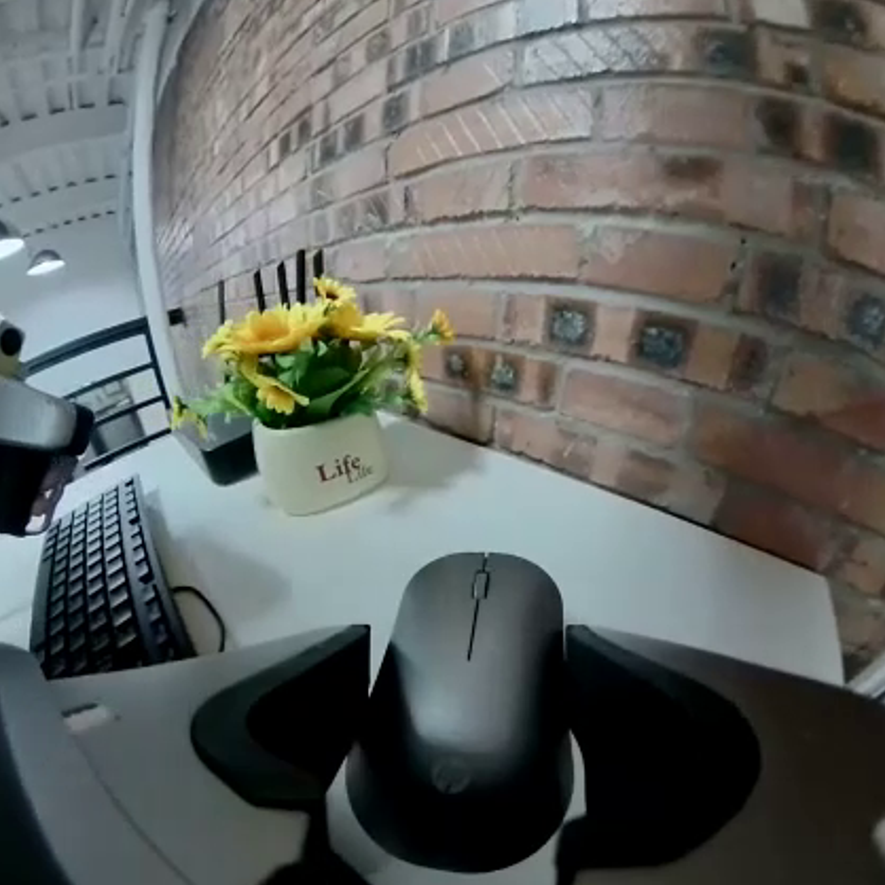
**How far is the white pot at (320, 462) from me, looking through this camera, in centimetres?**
It's 25.0 centimetres away.

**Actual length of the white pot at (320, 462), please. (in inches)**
I'd guess 4.5 inches.

